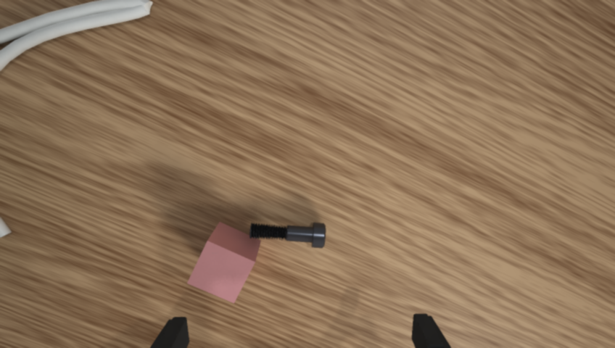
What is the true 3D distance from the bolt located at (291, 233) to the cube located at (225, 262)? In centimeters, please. 4.2 cm.
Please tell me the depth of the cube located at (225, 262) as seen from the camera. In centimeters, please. 18.7 cm.
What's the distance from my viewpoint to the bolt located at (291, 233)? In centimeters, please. 20.1 cm.
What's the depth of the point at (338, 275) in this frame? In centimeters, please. 22.2 cm.
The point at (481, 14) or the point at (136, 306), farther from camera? The point at (136, 306).
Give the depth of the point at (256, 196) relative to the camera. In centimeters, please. 20.8 cm.
